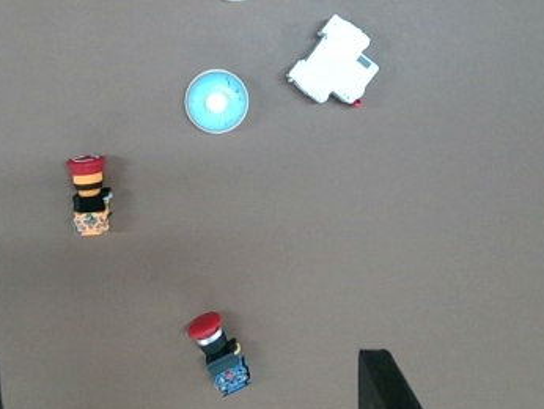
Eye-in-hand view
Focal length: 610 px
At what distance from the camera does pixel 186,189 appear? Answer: ~24.6 inches
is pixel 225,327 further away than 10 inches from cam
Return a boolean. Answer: True
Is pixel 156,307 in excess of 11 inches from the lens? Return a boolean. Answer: True
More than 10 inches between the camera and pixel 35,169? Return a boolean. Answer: True
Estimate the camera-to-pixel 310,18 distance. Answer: ~23.6 inches
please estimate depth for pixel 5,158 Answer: ~23.8 inches
